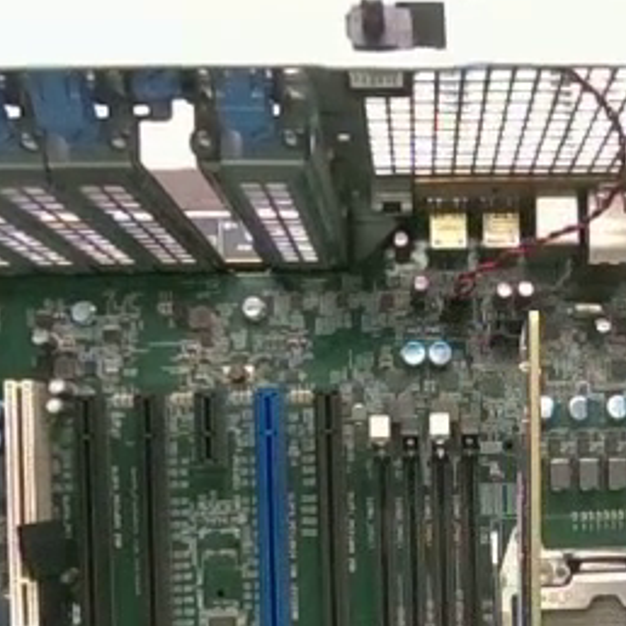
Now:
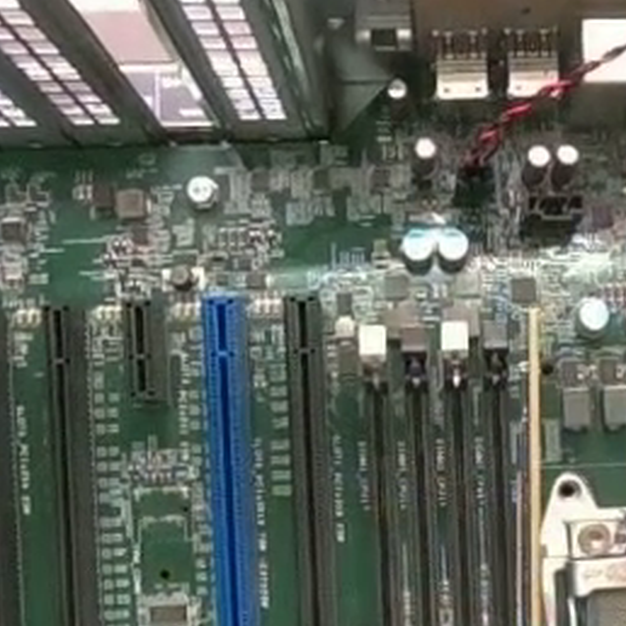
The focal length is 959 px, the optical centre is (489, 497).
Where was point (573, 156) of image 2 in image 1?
[530, 290]
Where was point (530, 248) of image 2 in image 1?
[497, 354]
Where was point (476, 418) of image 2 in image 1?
[455, 481]
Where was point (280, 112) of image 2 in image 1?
[313, 256]
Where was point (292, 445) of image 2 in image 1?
[318, 499]
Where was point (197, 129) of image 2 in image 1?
[251, 263]
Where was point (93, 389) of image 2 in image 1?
[169, 455]
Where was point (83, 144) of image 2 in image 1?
[164, 271]
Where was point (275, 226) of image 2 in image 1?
[307, 335]
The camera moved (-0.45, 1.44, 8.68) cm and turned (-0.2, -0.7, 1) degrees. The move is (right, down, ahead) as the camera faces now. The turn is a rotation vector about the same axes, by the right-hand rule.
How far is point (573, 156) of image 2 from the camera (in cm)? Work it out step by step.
Same point in image 1: (530, 290)
Lens distortion: small
Without the rotation = (530, 290) rotated by (0.2, 0.7, -1) degrees = (538, 286)
Shift in y = 286 - 156 = 130 px
Pixels from centre = 286 - 497 = -211 px
Depth = (focal length * move down - pixels from centre * move ahead) / shift = (959 * 1.44 - (-211) * 8.68) / 130 = (1380.96 - (-1831.48)) / 130 = 3212.44 / 130 = 24.7 cm
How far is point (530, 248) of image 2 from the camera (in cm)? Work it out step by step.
Same point in image 1: (497, 354)
Lens distortion: small
Without the rotation = (497, 354) rotated by (0.2, 0.7, -1) degrees = (506, 350)
Shift in y = 350 - 248 = 102 px
Pixels from centre = 350 - 497 = -147 px
Depth = (focal length * move down - pixels from centre * move ahead) / shift = (959 * 1.44 - (-147) * 8.68) / 102 = (1380.96 - (-1275.96)) / 102 = 2656.92 / 102 = 26.0 cm
